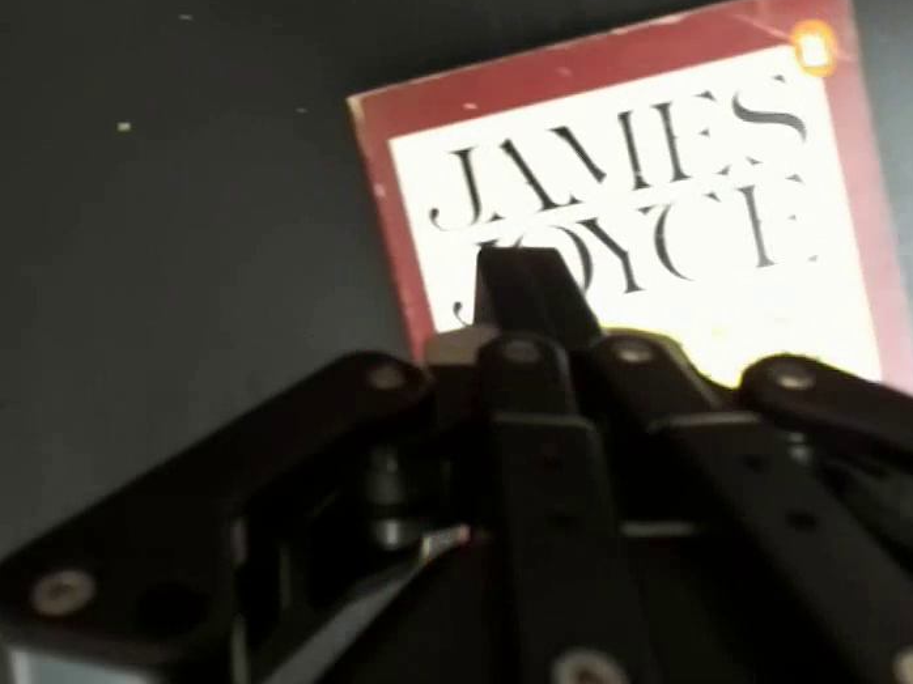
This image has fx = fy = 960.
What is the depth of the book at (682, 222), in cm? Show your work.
Physical size ≈ 11.0 cm
Endpoints: (395, 282), (880, 182)
Apparent size = √((880 - 395)² + (282 - 182)²) = 495 px
Distance = focal length · physical size / apparent size = 960 · 11.0 / 495 = 21.3 cm
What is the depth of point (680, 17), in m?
0.212
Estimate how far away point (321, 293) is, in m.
0.240
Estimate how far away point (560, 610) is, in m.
0.074
